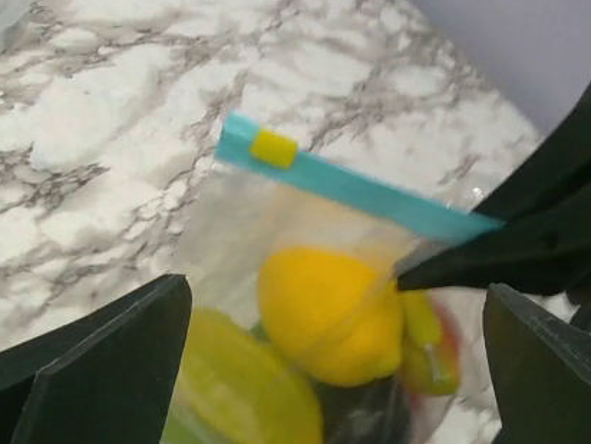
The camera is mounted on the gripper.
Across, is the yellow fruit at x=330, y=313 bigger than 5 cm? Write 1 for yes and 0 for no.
1
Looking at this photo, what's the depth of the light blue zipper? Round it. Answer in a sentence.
From the lens, the light blue zipper is about 22 cm away.
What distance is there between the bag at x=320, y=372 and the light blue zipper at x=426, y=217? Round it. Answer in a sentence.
The real-world distance between the bag at x=320, y=372 and the light blue zipper at x=426, y=217 is approximately 10 cm.
